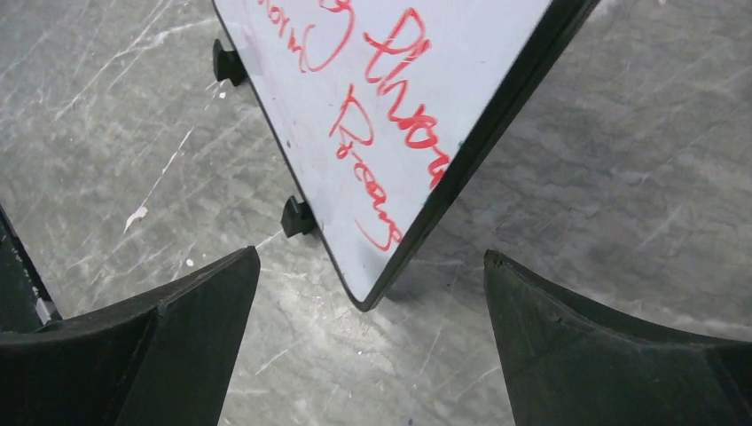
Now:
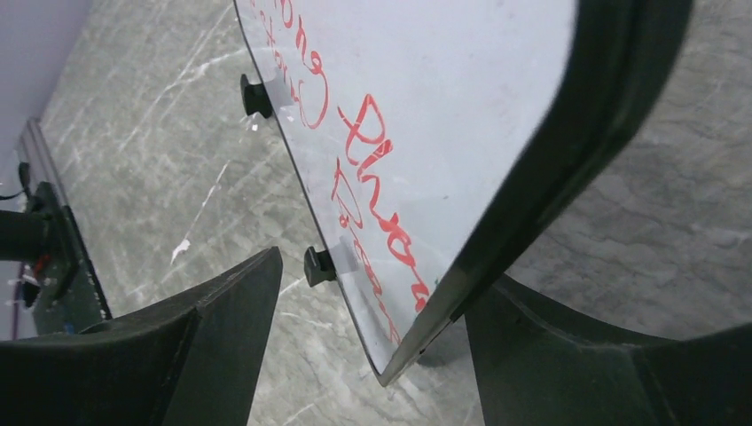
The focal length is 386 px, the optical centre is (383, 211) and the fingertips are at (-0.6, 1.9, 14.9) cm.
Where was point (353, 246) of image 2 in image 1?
[352, 171]
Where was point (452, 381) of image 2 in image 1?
[422, 311]
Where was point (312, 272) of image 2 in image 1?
[292, 221]
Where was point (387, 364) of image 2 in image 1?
[376, 281]
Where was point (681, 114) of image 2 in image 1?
[602, 86]
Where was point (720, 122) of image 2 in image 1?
[629, 92]
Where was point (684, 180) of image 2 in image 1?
[605, 136]
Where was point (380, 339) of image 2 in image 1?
[368, 260]
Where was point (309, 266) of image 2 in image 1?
[289, 215]
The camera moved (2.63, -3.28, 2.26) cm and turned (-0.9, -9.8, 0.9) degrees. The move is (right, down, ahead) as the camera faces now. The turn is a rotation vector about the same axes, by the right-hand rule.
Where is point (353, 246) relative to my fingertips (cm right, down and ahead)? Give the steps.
Same point in image 1: (352, 171)
Lens distortion: small
Without the rotation = (352, 171) rotated by (0.9, 9.8, -0.9) degrees = (418, 165)
Parallax in y = 165 - 246 = -81 px
Pixels from centre = 165 - 211 = -46 px
Depth = (focal length * move down - pixels from centre * move ahead) / parallax = (386 * (-3.28) - (-46) * 2.26) / (-81) = (-1266.08 - (-103.96)) / (-81) = -1162.12 / (-81) = 14.3 cm
Right of the camera = (x - centre x) * depth / focal length = (353 - 383) * 14.3 / 386 = -1.1 cm
Down from the camera = (y - centre y) * depth / focal length = (246 - 211) * 14.3 / 386 = 1.3 cm
From the fingertips = (right, down, depth) - fingertips = (-1.1, 1.3, 14.3) - (-0.6, 1.9, 14.9) = (-0.5, -0.6, -0.6) cm
Would the fingertips close on that exact spot? yes
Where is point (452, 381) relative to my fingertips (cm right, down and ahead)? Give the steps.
Same point in image 1: (422, 311)
Lens distortion: small
Without the rotation = (422, 311) rotated by (0.9, 9.8, -0.9) degrees = (492, 307)
Parallax in y = 307 - 381 = -74 px
Pixels from centre = 307 - 211 = 96 px
Depth = (focal length * move down - pixels from centre * move ahead) / parallax = (386 * (-3.28) - 96 * 2.26) / (-74) = (-1266.08 - 216.96) / (-74) = -1483.04 / (-74) = 20.0 cm
Right of the camera = (x - centre x) * depth / focal length = (452 - 383) * 20.0 / 386 = 3.6 cm
Down from the camera = (y - centre y) * depth / focal length = (381 - 211) * 20.0 / 386 = 8.8 cm
From the fingertips = (right, down, depth) - fingertips = (3.6, 8.8, 20.0) - (-0.6, 1.9, 14.9) = (4.2, 6.9, 5.1) cm
Would the fingertips close on that exact spot? no
